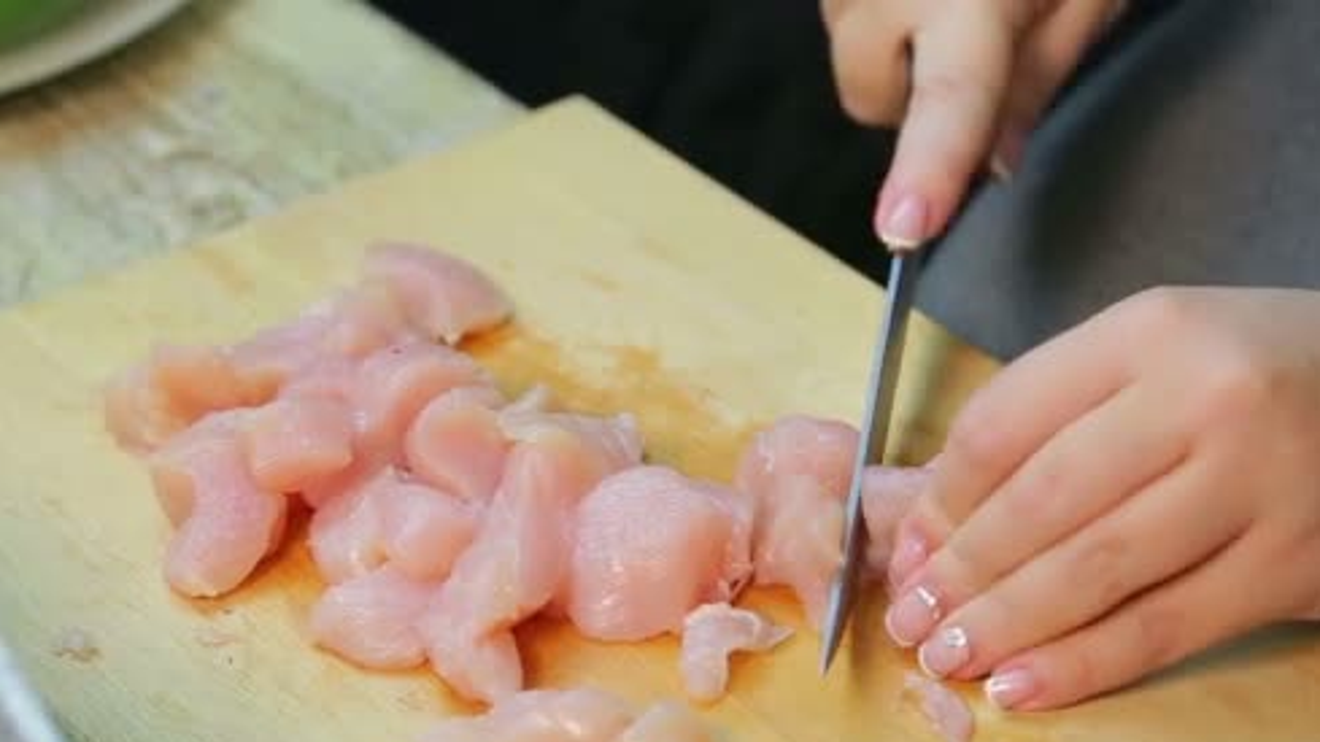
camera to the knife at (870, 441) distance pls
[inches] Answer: approximately 30.2 inches
